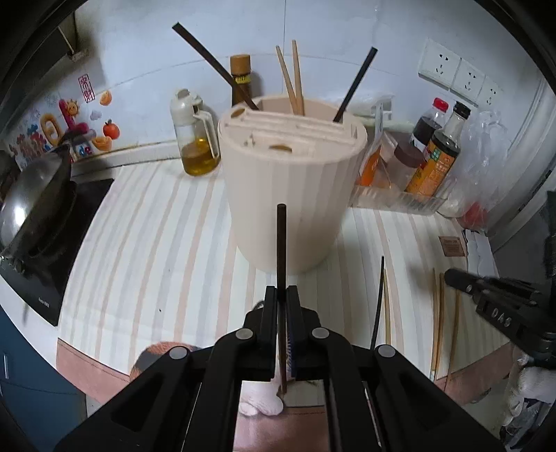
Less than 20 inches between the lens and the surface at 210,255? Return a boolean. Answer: true
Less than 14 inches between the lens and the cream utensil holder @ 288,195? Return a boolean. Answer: true
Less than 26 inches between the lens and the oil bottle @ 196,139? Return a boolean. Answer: true
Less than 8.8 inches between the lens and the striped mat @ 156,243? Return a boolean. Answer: false
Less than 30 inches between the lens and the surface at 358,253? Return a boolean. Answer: true
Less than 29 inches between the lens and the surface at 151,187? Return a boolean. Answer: true
